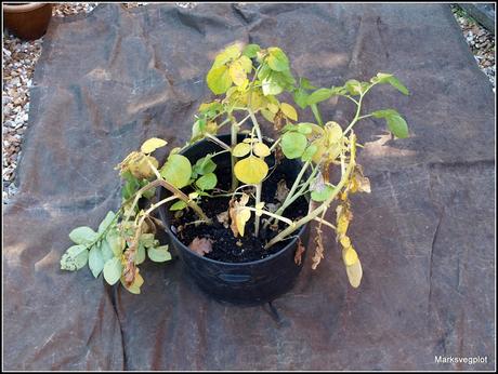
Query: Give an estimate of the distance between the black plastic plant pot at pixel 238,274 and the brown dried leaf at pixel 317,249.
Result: About 0.6 feet
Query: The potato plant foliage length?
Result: About 2.5 feet
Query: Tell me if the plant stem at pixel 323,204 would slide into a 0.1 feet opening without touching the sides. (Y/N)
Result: Y
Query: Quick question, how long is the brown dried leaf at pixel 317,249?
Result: About 0.3 feet
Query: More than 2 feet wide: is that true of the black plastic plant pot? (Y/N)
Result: N
